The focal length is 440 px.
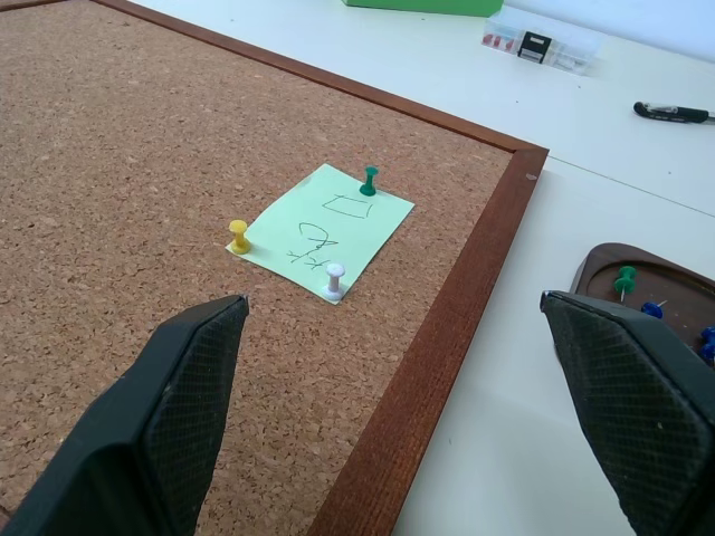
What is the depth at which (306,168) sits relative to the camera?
222 mm

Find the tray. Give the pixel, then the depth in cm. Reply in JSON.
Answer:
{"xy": [660, 292], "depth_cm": 19.2}

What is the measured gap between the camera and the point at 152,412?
0.060 m

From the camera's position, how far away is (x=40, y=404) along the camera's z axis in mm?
120

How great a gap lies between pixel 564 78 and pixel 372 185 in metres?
0.310

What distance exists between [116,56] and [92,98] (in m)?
0.063

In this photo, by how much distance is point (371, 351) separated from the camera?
0.148 m

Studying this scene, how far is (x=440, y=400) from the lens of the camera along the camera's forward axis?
135 millimetres

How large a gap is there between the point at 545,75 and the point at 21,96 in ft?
1.356

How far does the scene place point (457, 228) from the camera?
204 millimetres

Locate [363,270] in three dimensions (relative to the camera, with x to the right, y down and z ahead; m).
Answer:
(0.005, 0.001, 0.175)

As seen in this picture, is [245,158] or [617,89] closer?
[245,158]

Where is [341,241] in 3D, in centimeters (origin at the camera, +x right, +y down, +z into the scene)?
(-0.4, -1.1, 18.5)

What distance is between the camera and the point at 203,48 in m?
0.314

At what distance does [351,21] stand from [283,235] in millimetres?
351

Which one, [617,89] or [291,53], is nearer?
[291,53]

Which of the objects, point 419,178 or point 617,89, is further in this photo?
point 617,89

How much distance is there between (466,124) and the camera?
11.02 inches
